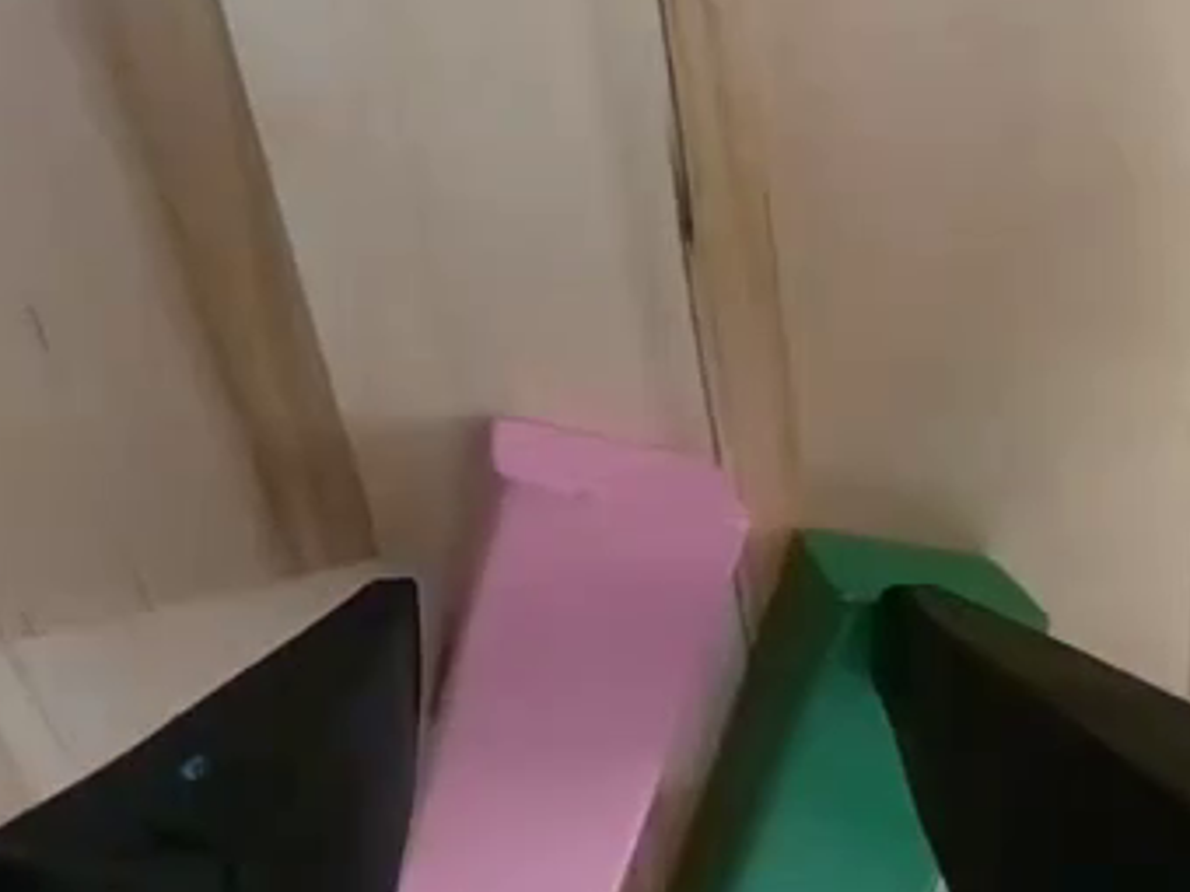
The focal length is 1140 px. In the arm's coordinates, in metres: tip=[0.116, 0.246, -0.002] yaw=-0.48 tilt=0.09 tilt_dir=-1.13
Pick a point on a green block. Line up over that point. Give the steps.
Green block: pixel (817, 781)
Where the gripper would land: (688, 624)
Offset right in the image: about 0.014 m
Offset up in the image: about -0.018 m
Image right, in the arm's axes = (cos(yaw), sin(yaw)) = (cos(-0.48), sin(-0.48)) = (0.887, -0.462)
Image up, in the arm's axes = (-sin(yaw), cos(yaw)) = (0.462, 0.887)
Move = offset right * image right + offset up * image up = 0.014 * (0.887, -0.462) + (-0.018) * (0.462, 0.887) = (0.004, -0.022) m
Goal = tip + move = (0.116, 0.246) + (0.004, -0.022) = (0.120, 0.224) m
Length of the move = sqrt(0.004^2 + (-0.022)^2) = 0.022 m
Lined up before the move (within 0.02 m)? 0.022 >= 0.02, so no
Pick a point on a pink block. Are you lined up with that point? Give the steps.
Pink block: pixel (561, 718)
Where the gripper would land: (688, 624)
Offset right in the image: about -0.013 m
Offset up in the image: about -0.008 m
Image right, in the arm's axes = (cos(yaw), sin(yaw)) = (cos(-0.48), sin(-0.48)) = (0.887, -0.462)
Image up, in the arm's axes = (-sin(yaw), cos(yaw)) = (0.462, 0.887)
Move = offset right * image right + offset up * image up = -0.013 * (0.887, -0.462) + (-0.008) * (0.462, 0.887) = (-0.015, -0.001) m
Goal = tip + move = (0.116, 0.246) + (-0.015, -0.001) = (0.101, 0.245) m
Length of the move = sqrt((-0.015)^2 + (-0.001)^2) = 0.015 m
Lined up (within 0.02 m)? 0.015 < 0.02, so yes
